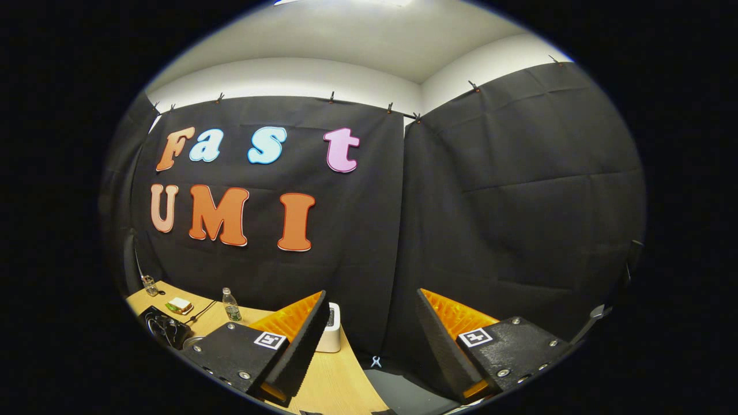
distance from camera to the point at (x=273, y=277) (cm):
81
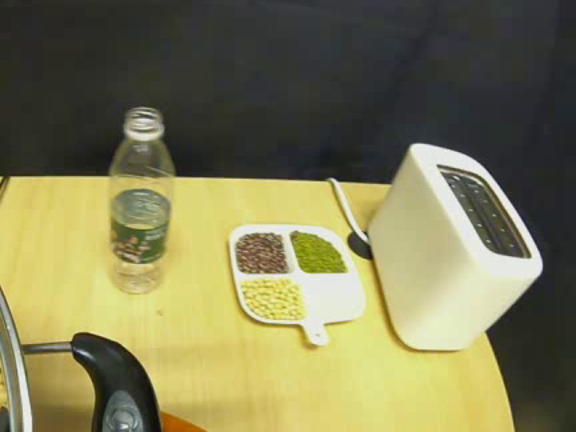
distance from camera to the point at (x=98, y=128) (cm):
65
